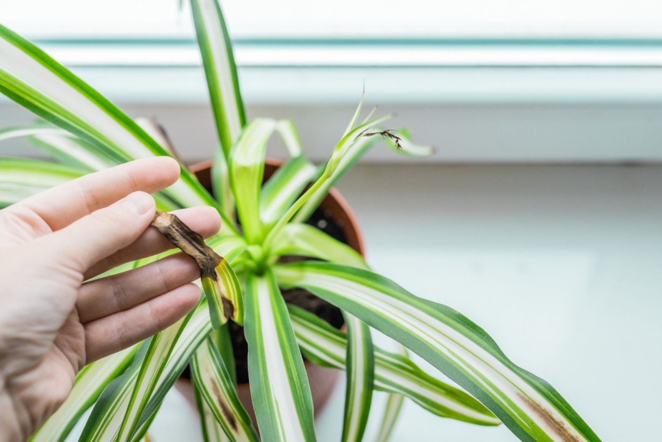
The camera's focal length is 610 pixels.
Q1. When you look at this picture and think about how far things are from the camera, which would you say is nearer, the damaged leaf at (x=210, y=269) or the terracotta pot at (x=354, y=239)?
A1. The damaged leaf.

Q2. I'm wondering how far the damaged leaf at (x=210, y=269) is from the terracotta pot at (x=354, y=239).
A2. 11.7 centimeters.

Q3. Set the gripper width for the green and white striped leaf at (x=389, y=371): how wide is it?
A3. 1.9 centimeters.

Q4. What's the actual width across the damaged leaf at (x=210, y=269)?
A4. 1.1 centimeters.

